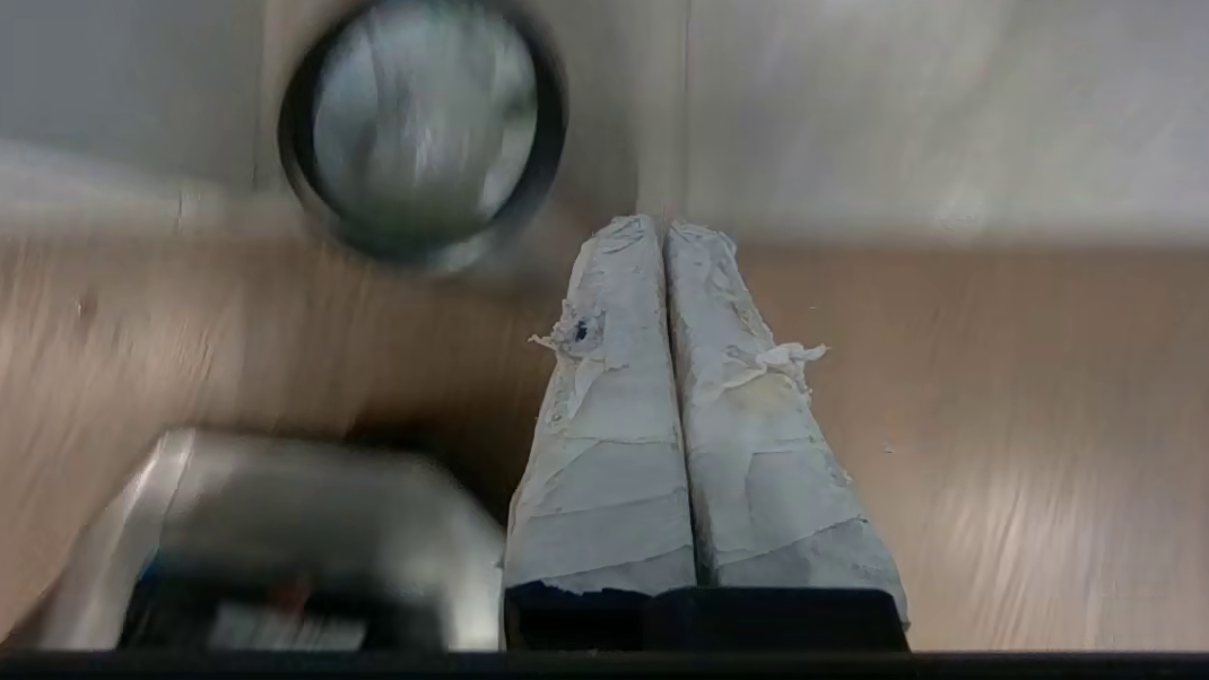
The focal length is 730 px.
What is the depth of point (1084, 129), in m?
0.751
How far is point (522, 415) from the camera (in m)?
0.823
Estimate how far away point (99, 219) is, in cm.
93.0
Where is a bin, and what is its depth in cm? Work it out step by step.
Position in the image: (547, 139)
Endpoints: (296, 62), (556, 174)
Size in pixels = √((556 − 296)² + (174 − 62)²) = 283 px
Physical size ≈ 20.8 cm
Depth = focal length × physical size ÷ size in pixels = 730 × 20.8 ÷ 283 = 53.7 cm
